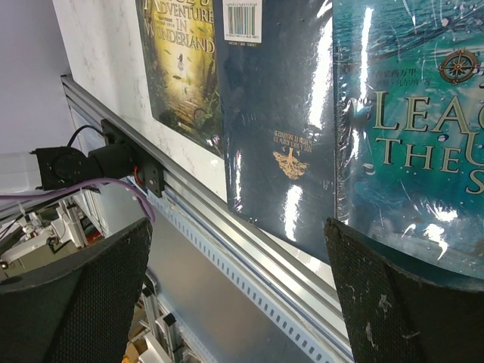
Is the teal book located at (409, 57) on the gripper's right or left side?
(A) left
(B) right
(B)
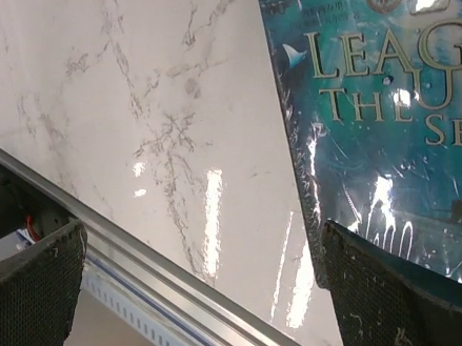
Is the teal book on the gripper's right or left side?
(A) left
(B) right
(B)
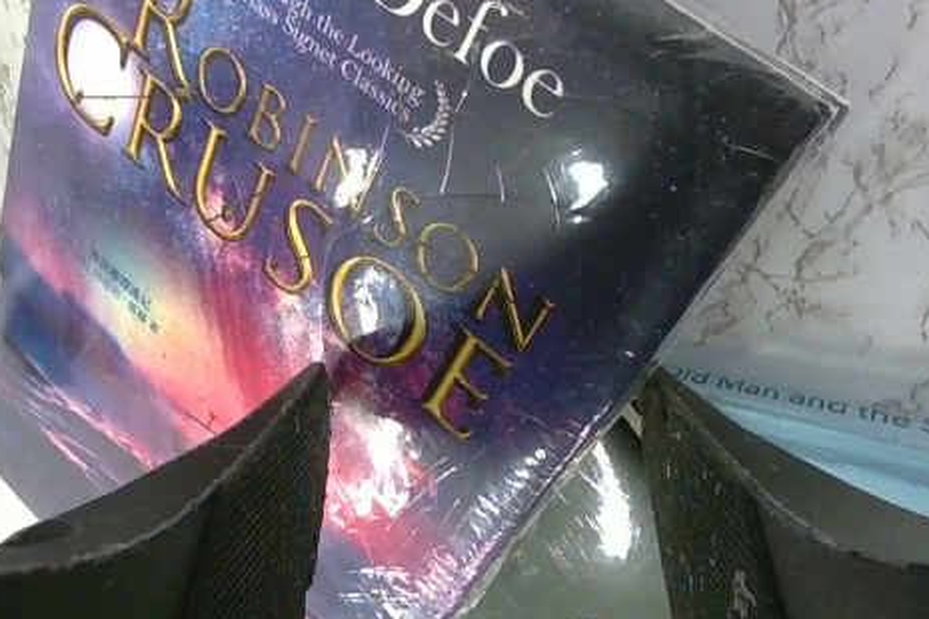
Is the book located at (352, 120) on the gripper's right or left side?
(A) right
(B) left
(B)
